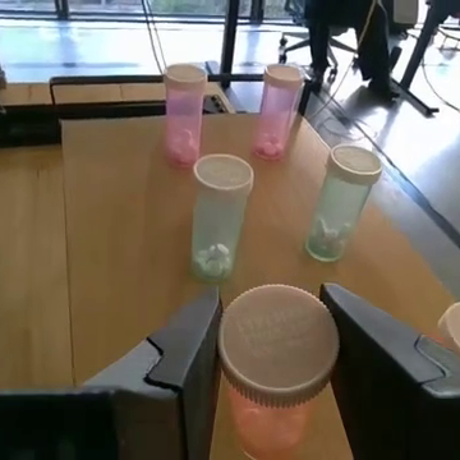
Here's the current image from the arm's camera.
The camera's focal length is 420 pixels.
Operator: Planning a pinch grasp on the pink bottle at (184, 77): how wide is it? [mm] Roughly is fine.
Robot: 22 mm
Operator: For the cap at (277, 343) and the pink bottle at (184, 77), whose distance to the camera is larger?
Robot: The pink bottle
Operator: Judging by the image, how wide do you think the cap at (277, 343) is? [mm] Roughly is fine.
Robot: 24 mm
